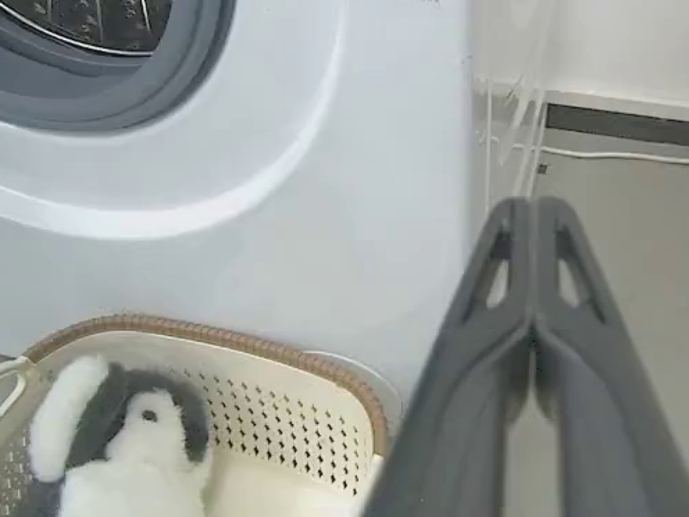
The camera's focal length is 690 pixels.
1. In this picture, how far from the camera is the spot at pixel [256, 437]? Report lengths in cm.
I'd say 64.0 cm.
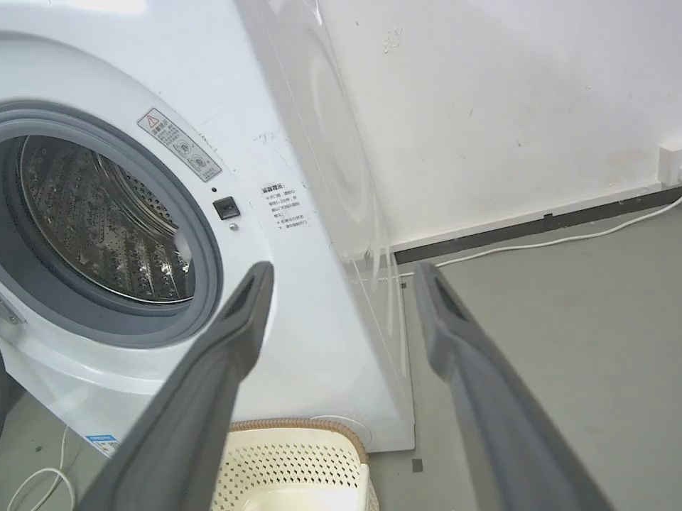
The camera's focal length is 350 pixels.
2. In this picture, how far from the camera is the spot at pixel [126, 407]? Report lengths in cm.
I'd say 55.7 cm.
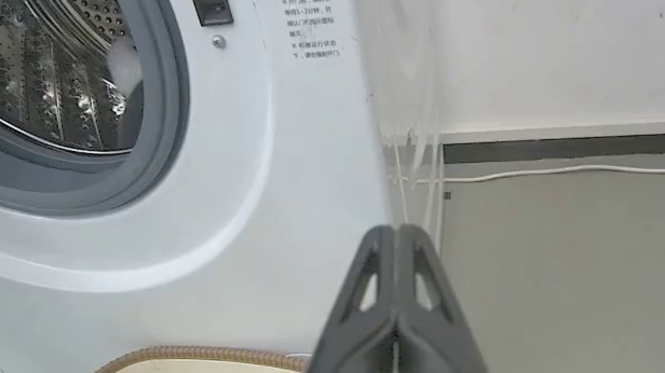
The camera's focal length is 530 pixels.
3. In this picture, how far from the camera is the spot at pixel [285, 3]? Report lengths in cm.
I'd say 31.9 cm.
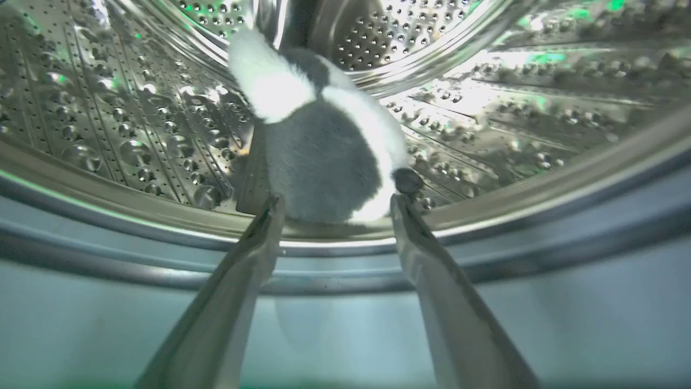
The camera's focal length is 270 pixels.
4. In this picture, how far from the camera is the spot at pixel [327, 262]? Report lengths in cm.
I'd say 17.5 cm.
